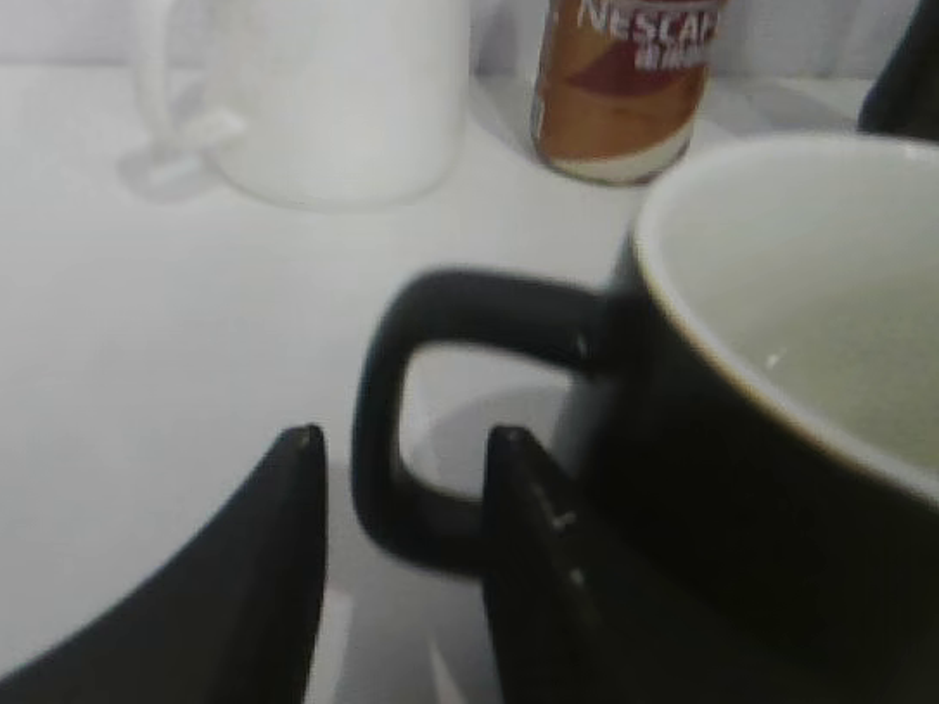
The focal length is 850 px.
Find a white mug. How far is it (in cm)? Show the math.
Pixel: (338, 68)
Edge pixels: (139, 37), (468, 46)
Size in pixels = √((468 − 139)² + (46 − 37)²) = 329 px
Actual size ≈ 10.4 cm
Depth = focal length × actual size ÷ size in pixels = 850 × 10.4 ÷ 329 = 26.9 cm
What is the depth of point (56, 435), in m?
0.185
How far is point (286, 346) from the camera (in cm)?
21.3
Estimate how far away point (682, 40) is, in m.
0.269
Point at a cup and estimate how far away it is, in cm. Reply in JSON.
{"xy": [753, 417], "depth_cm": 8.4}
